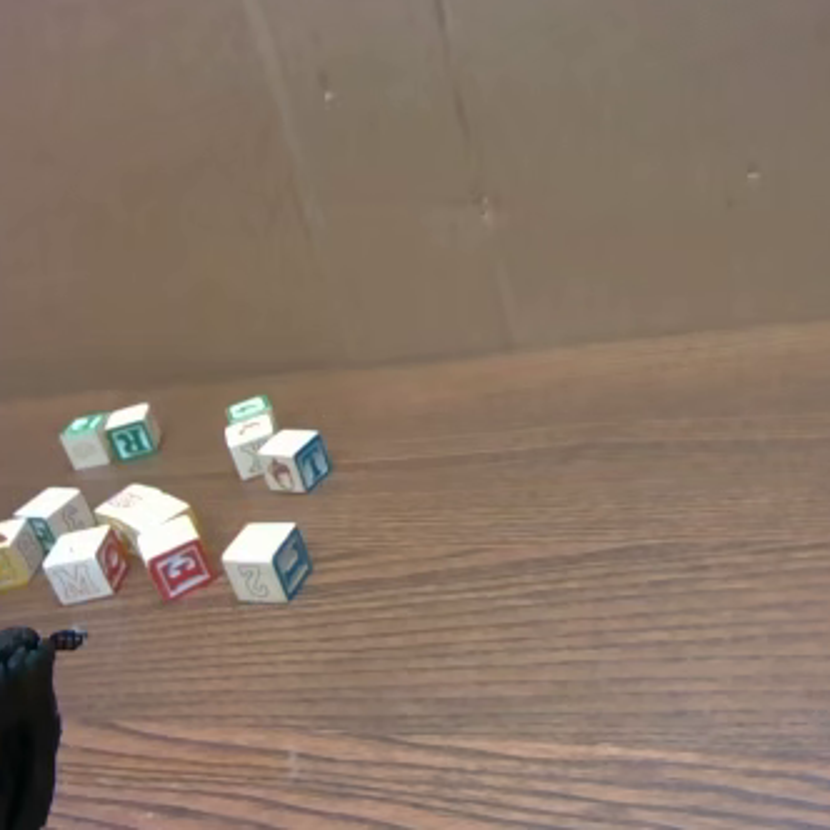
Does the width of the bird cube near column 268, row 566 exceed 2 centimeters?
yes
